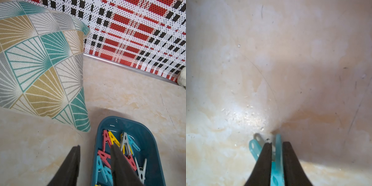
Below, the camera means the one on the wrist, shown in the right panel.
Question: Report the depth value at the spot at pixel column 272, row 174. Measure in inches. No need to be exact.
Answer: It's roughly 4 inches from the lens.

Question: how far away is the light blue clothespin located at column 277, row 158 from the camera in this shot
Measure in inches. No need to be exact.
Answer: About 4 inches from the camera.

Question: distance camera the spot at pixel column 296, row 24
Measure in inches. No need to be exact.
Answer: Somewhere near 3 inches.

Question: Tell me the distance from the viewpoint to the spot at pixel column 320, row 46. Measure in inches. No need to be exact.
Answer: About 3 inches.

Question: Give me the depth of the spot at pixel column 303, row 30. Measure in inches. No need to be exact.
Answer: 3 inches.

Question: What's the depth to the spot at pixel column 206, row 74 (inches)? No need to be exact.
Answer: Looks like 4 inches.

